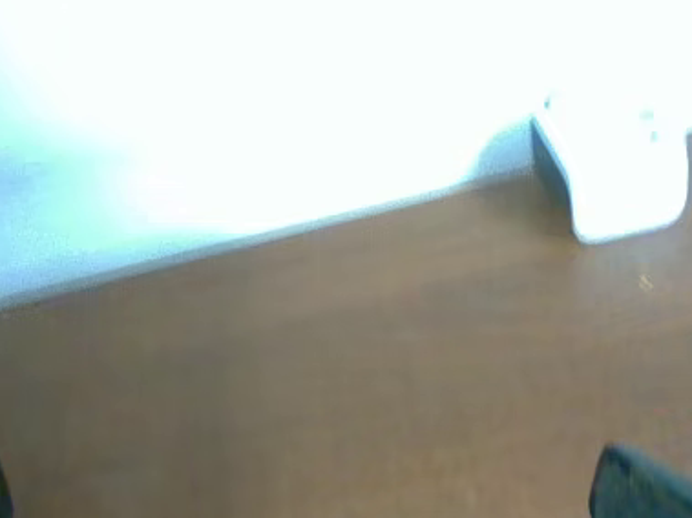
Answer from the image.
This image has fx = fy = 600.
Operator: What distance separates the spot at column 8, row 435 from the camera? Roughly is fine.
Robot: Looks like 46cm.
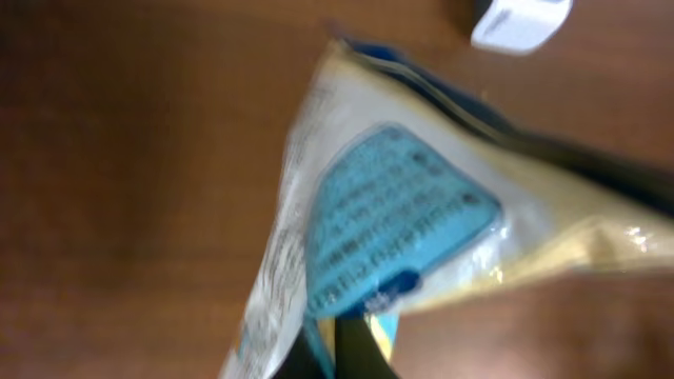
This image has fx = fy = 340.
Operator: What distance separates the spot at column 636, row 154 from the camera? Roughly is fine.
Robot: Looks like 43cm.
